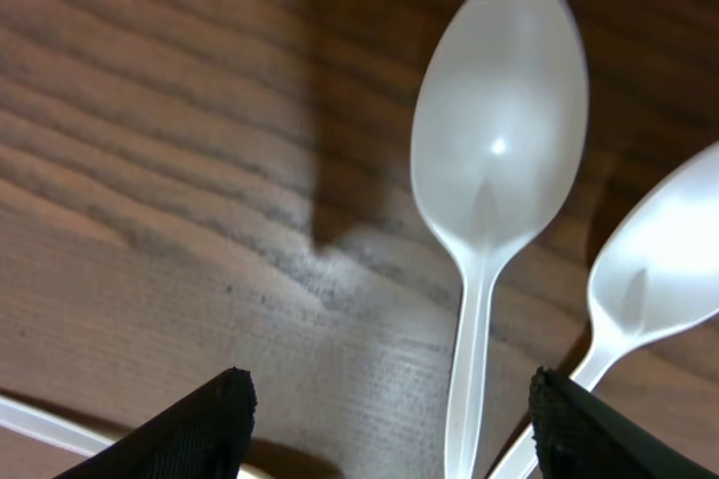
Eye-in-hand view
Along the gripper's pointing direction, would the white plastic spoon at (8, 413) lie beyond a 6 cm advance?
no
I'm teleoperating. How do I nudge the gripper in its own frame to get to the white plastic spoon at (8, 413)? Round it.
15 cm left; 6 cm down; 5 cm forward
